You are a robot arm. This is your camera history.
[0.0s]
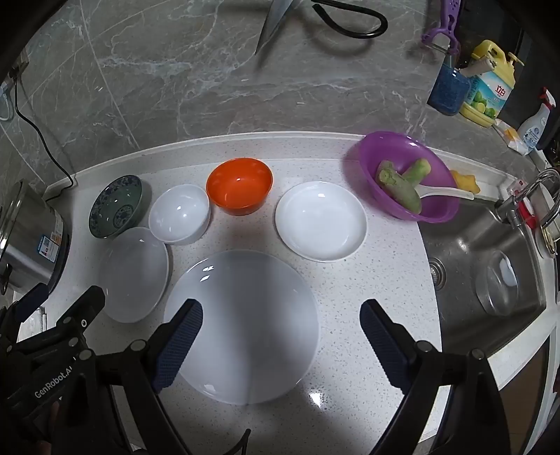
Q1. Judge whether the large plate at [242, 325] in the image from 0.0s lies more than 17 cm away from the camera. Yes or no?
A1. Yes.

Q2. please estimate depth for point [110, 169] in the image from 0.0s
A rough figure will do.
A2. Approximately 38 cm.

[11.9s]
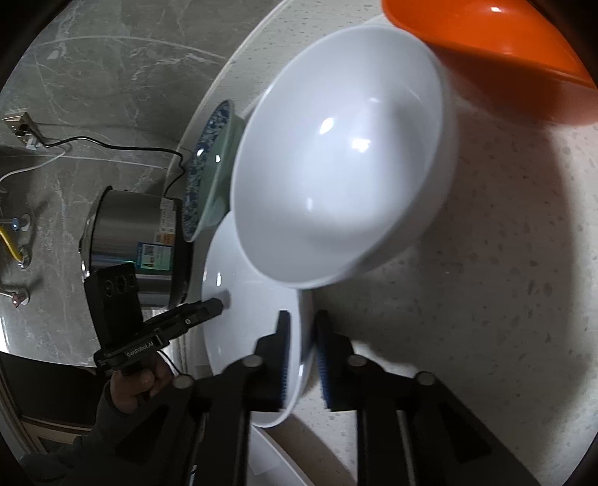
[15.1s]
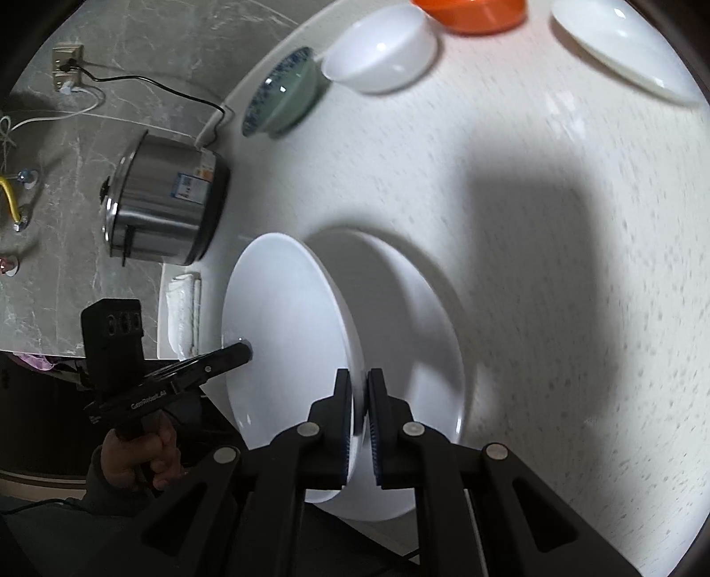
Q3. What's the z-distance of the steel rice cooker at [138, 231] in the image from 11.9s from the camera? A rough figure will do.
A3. Approximately 32 cm.

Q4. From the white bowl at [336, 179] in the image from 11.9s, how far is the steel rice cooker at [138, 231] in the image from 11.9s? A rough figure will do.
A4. Approximately 36 cm.

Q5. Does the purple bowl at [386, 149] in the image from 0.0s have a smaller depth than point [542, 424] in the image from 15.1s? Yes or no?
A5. No.

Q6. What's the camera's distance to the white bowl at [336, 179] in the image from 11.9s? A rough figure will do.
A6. Approximately 11 cm.

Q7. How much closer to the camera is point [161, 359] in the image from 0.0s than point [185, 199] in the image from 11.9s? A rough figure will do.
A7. 19 cm.

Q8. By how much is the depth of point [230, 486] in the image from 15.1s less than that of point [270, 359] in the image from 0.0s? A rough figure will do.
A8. 22 cm.

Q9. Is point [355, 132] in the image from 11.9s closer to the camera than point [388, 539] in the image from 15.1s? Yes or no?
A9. Yes.

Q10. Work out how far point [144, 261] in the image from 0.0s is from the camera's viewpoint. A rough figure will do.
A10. Approximately 33 cm.

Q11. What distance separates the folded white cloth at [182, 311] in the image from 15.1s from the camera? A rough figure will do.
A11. Approximately 48 cm.

